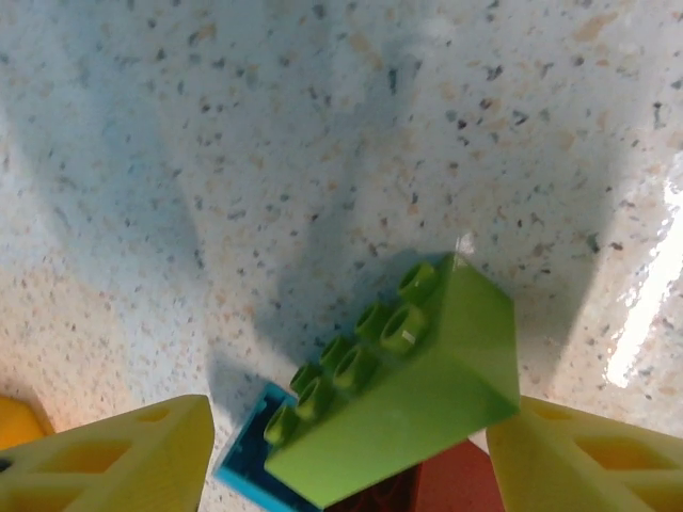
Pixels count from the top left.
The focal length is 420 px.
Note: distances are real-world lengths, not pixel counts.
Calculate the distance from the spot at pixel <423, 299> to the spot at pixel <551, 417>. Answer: It comes to 0.03 metres.
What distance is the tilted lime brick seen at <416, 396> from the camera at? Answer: Roughly 0.07 metres.
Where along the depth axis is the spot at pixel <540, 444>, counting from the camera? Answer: I'd estimate 0.07 metres.
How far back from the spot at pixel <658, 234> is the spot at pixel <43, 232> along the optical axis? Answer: Around 0.05 metres deeper.
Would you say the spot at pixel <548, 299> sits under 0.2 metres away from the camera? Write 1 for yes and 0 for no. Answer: 1
